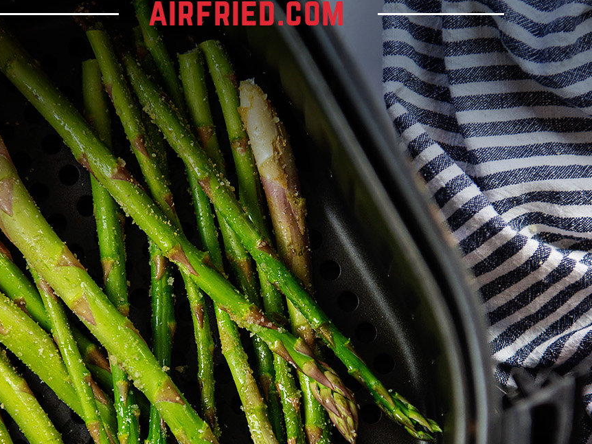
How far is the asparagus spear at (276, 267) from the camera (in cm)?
48.9
